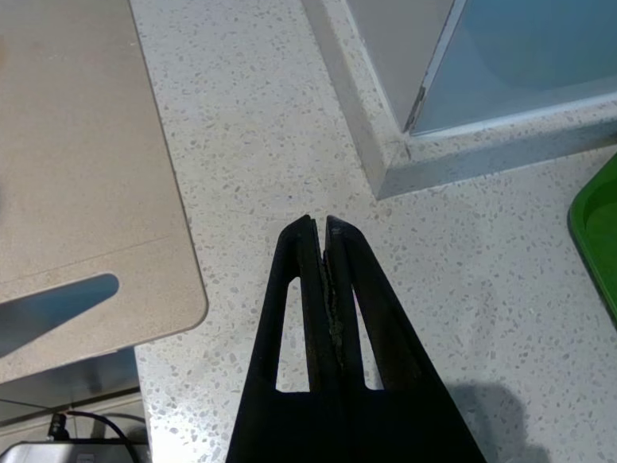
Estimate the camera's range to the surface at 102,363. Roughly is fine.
Around 31 cm.

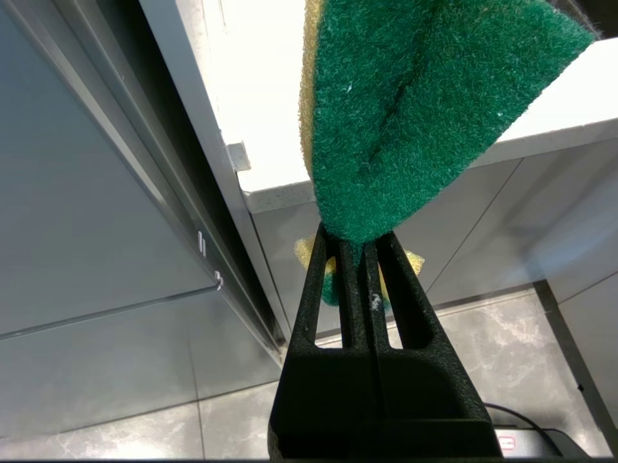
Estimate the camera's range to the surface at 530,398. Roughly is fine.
Around 103 cm.

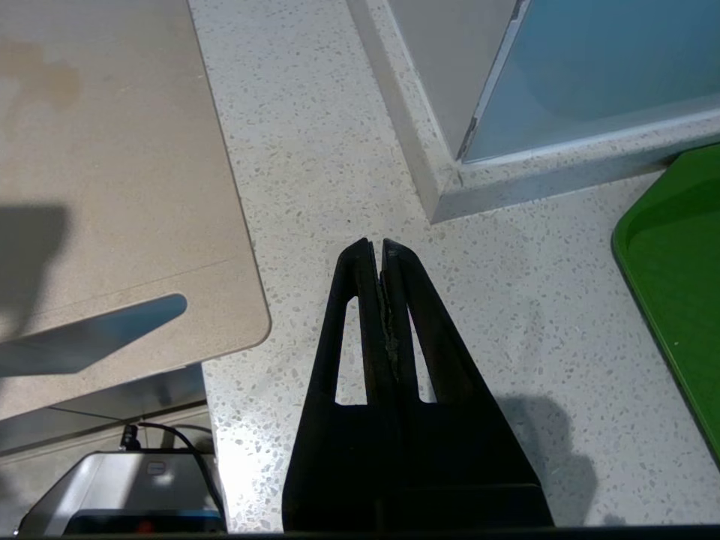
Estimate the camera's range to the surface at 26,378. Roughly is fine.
Around 29 cm.

